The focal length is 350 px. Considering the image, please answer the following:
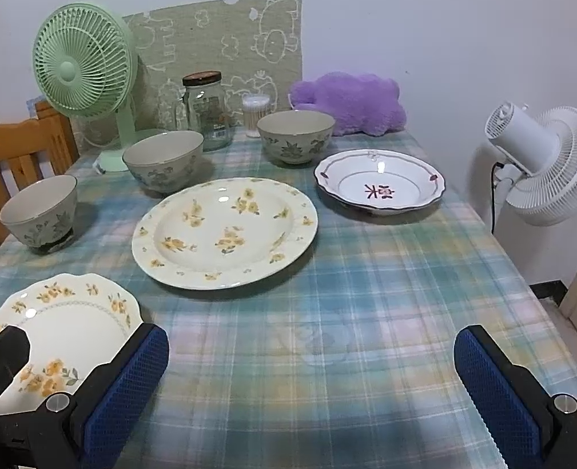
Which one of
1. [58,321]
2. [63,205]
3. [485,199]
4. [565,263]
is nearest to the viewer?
[58,321]

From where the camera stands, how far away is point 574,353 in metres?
0.92

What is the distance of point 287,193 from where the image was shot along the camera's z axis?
41.9 cm

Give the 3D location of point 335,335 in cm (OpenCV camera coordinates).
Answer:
(3.9, 8.6, 28.8)

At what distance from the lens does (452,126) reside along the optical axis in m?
0.74

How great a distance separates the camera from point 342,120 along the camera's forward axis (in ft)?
2.09

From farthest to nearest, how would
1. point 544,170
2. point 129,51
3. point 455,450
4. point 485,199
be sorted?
point 485,199 > point 544,170 > point 129,51 > point 455,450

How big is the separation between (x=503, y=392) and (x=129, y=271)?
0.38m

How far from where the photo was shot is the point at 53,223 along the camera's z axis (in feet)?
1.20

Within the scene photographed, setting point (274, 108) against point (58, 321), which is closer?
point (58, 321)

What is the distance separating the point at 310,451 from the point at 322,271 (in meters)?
0.18

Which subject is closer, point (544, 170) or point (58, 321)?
point (58, 321)

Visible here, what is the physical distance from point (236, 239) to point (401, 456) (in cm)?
28.2

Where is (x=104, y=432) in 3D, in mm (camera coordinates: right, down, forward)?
(-45, 47, 66)

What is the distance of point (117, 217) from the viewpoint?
0.46 metres

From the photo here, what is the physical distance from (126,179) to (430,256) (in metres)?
0.49

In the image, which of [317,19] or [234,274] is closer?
[234,274]

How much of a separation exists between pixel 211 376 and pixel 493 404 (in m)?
0.23

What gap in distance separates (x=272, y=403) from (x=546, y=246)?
1182 millimetres

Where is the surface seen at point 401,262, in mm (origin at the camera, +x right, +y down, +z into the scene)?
(119, 30, 357)

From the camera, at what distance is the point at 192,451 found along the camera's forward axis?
20.7 cm

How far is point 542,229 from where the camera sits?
0.94 m

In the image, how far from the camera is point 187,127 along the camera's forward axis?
1.977 feet
